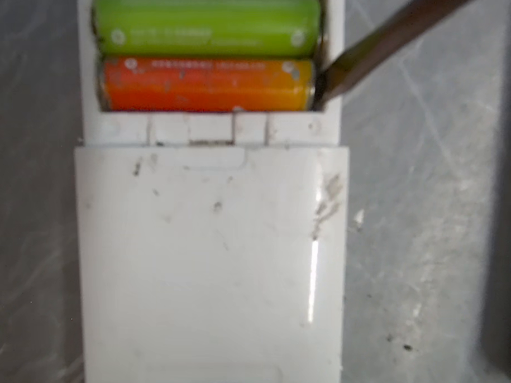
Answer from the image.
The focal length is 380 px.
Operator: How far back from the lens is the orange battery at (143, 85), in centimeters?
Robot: Somewhere near 7 cm.
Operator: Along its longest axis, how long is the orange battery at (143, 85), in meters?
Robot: 0.04 m end to end.
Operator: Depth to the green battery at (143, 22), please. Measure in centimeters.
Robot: I'd say 7 cm.
